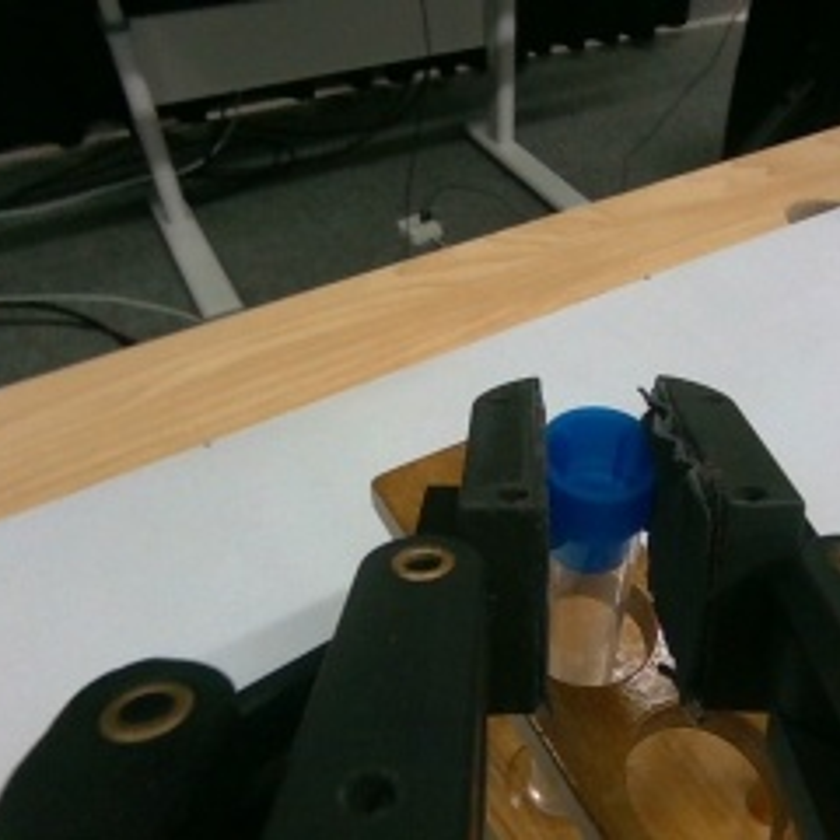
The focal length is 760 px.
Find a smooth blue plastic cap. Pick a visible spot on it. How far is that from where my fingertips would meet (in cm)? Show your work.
Where the fingertips would meet: at (594, 465), depth ≈ 11.2 cm
Smooth blue plastic cap: at (600, 463), depth ≈ 8.9 cm
Ahead = object depth - fingertip depth = 8.9 - 11.2 = -2.3 cm
Right of the fingertips ≈ -0.2 cm
Down from the fingertips ≈ -0.2 cm
Straight-line distance = √(ahead² + right² + down²) = √((-2.3)² + (-0.2)² + (-0.2)²) = 2.3 cm
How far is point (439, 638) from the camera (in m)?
0.06
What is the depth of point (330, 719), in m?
0.05
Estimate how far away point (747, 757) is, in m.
0.09
